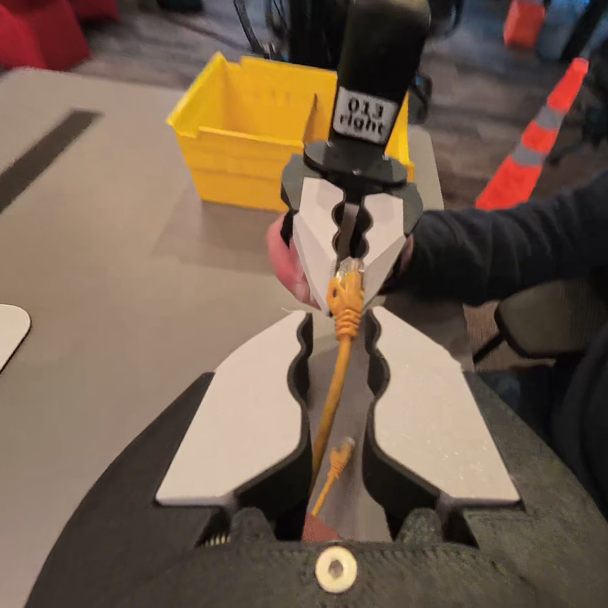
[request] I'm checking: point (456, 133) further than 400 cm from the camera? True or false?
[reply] False.
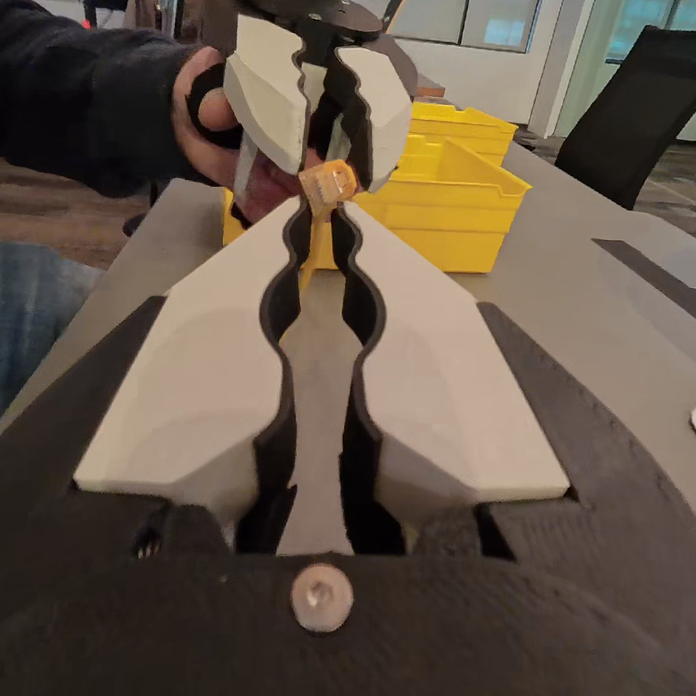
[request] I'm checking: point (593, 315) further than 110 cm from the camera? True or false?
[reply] False.
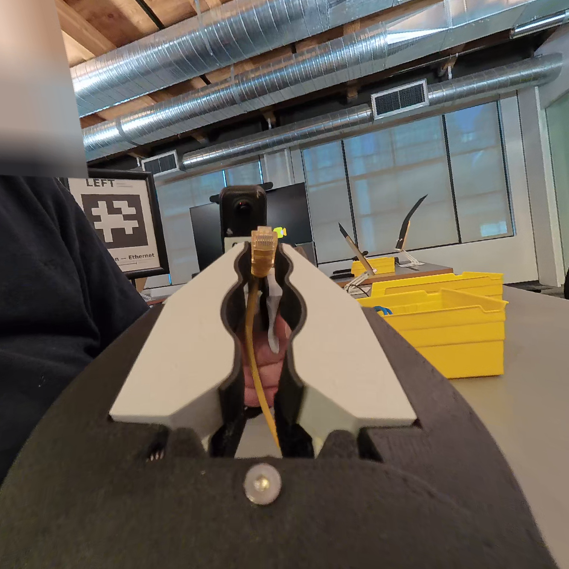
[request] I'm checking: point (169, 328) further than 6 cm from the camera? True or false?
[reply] True.
